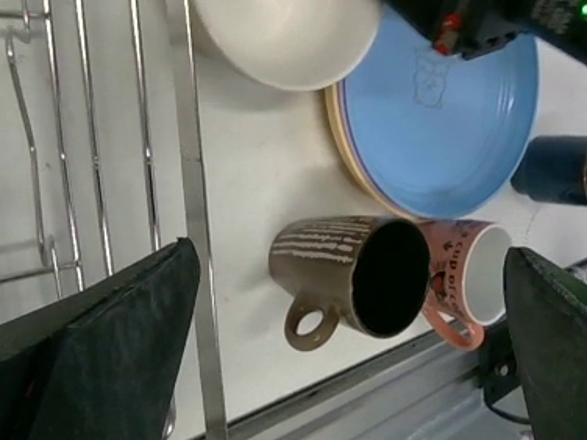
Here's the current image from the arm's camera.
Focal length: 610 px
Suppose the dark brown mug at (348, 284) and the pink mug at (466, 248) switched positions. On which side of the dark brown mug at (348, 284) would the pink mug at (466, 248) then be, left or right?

left

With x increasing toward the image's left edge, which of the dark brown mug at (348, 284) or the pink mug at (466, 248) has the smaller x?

the pink mug

